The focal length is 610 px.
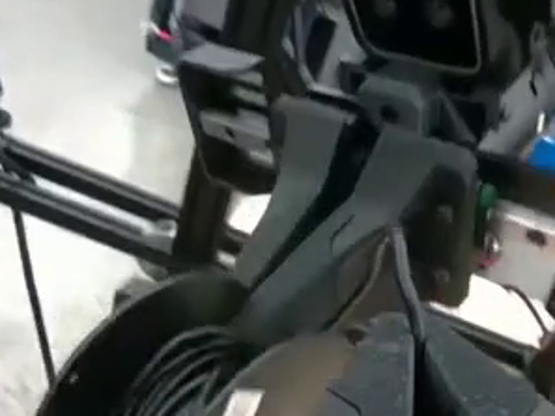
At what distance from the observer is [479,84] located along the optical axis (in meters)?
0.174

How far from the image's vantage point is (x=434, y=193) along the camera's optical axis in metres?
0.157

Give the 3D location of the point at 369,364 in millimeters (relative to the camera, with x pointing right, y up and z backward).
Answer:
(13, -22, -82)

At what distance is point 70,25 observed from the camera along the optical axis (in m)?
2.704

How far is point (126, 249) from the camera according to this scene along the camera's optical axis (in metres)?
0.564

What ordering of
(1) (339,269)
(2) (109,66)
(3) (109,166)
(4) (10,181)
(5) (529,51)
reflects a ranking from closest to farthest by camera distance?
(1) (339,269)
(5) (529,51)
(4) (10,181)
(3) (109,166)
(2) (109,66)

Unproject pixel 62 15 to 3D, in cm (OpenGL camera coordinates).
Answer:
(-90.2, 81.7, -276.4)

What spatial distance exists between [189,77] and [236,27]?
218 millimetres

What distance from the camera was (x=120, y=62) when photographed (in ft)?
8.425

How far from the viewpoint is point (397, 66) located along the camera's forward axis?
0.186 metres

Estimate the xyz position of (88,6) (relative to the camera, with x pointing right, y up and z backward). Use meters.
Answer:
(-0.839, 0.910, -2.920)

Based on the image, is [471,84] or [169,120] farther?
[169,120]

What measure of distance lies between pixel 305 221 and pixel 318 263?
0.018 m

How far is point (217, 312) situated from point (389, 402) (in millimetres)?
83

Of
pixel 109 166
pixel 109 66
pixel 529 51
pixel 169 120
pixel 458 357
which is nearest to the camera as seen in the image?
pixel 458 357

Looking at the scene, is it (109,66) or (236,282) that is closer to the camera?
(236,282)

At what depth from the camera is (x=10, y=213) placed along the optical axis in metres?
1.680

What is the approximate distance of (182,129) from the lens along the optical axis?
2.275 meters

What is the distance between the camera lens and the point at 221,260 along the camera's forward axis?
0.582 meters

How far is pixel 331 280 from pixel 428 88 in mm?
67

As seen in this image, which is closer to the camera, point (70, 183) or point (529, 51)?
point (529, 51)

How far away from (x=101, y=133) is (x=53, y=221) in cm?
160.8

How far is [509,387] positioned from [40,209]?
0.557 metres
